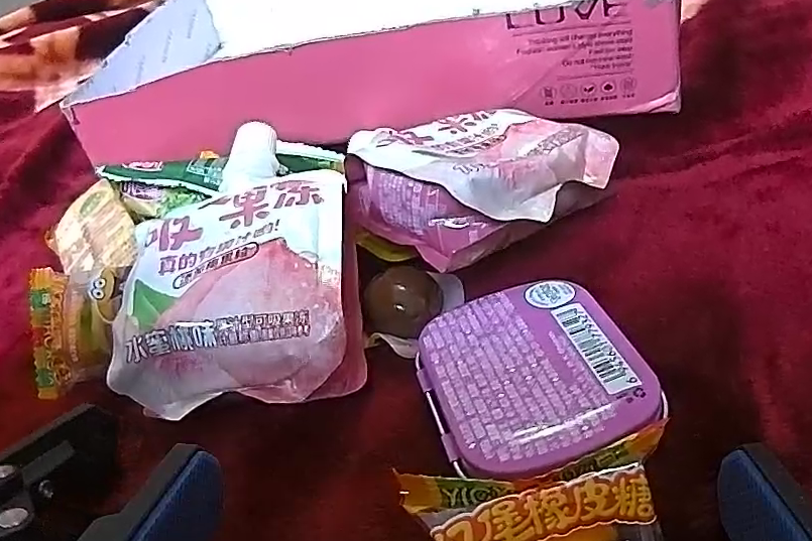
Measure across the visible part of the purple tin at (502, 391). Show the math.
Real size: about 4.8 cm
Edges: (435, 420), (626, 338)
Apparent size = sqrt((626 - 435)^2 + (420 - 338)^2) = 208 px
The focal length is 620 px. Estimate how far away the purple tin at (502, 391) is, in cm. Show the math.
Depth = focal length * real size / apparent size = 620 * 4.8 / 208 = 14.3 cm
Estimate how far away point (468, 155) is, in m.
0.188
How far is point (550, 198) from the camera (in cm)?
16.9
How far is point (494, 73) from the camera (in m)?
0.220
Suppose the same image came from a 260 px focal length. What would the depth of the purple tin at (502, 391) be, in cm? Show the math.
Depth = focal length * real size / apparent size = 260 * 4.8 / 208 = 6.0 cm
